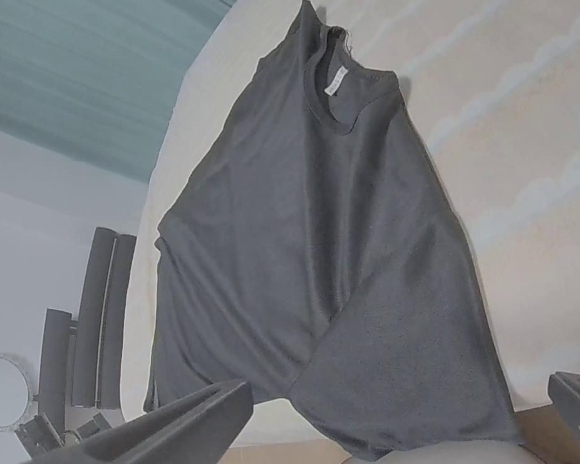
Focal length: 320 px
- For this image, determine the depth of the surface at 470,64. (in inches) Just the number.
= 7.1
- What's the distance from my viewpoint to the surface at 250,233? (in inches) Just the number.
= 14.2
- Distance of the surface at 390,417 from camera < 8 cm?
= no
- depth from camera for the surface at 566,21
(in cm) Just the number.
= 12.2
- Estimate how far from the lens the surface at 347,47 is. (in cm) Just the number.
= 31.4
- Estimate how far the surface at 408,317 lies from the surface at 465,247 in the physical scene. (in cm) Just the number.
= 5.2
